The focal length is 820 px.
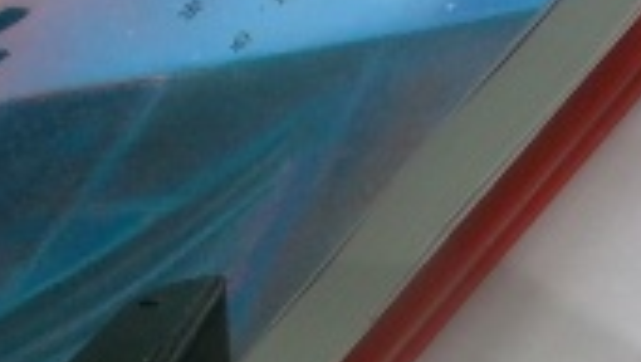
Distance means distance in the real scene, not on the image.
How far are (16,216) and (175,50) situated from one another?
4.2cm

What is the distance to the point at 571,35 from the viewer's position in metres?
0.13

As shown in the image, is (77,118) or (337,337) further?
(77,118)

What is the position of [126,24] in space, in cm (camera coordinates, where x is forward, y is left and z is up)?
(17.4, 3.8, 3.1)

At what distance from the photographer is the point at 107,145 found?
0.16 m

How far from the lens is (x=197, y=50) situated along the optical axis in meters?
0.16

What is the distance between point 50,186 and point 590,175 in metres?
0.10

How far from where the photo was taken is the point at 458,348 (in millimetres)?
153

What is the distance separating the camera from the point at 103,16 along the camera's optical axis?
17.9cm

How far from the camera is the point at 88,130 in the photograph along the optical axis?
161 millimetres

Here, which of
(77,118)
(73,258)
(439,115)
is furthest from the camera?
(77,118)

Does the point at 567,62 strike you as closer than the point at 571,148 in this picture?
Yes

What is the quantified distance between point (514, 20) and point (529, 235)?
0.05 metres

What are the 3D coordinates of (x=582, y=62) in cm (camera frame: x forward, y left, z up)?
(13.6, -4.4, 2.0)

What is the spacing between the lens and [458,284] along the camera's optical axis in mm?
154

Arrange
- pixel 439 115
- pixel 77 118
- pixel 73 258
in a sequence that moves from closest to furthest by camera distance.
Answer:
1. pixel 439 115
2. pixel 73 258
3. pixel 77 118

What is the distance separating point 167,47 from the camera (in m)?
0.16

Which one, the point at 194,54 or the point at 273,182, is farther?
the point at 194,54

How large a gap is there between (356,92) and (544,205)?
0.162 ft

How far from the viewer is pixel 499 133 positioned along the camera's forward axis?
131mm

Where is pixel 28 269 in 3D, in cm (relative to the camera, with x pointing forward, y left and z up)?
(14.9, 5.0, -1.6)
